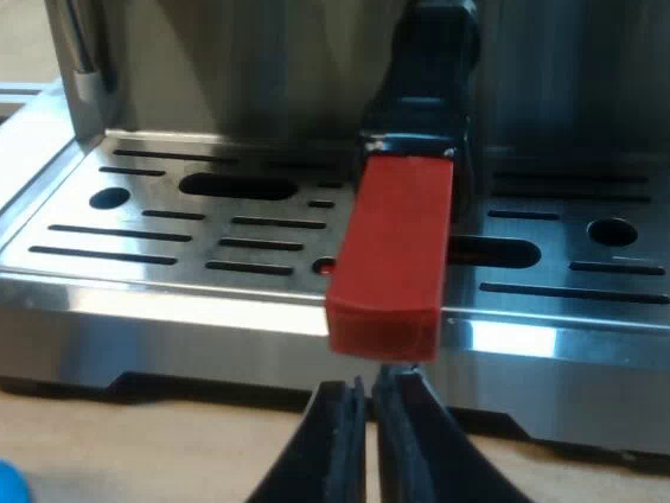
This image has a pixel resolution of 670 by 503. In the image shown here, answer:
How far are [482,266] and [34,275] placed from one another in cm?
18.0

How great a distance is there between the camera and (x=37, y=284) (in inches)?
11.60

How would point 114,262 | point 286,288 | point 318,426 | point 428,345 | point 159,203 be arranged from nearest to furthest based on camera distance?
point 318,426, point 428,345, point 286,288, point 114,262, point 159,203

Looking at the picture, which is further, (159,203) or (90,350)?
(159,203)

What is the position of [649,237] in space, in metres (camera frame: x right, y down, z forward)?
(0.124, -0.005, 0.285)

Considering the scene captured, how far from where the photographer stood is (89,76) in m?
0.36

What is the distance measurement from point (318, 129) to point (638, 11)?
5.96 inches

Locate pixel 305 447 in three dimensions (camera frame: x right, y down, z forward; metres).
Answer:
(-0.004, 0.024, 0.089)

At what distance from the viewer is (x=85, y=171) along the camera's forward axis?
35.9cm

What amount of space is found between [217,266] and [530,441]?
143 mm

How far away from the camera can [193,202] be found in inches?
13.03

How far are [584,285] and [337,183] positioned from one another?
12.3 cm

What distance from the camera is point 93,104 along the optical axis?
1.232 feet

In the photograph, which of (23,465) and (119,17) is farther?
(119,17)

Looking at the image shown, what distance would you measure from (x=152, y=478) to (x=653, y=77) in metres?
0.27

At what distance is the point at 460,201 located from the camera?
0.548 feet

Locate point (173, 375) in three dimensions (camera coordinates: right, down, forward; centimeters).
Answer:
(-6.4, 4.9, 28.9)

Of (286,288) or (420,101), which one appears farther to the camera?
(286,288)

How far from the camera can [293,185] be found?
0.34m

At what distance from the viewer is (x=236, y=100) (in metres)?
0.36

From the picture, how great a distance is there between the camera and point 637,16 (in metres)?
0.30

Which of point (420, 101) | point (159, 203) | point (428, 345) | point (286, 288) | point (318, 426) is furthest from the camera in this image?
point (159, 203)
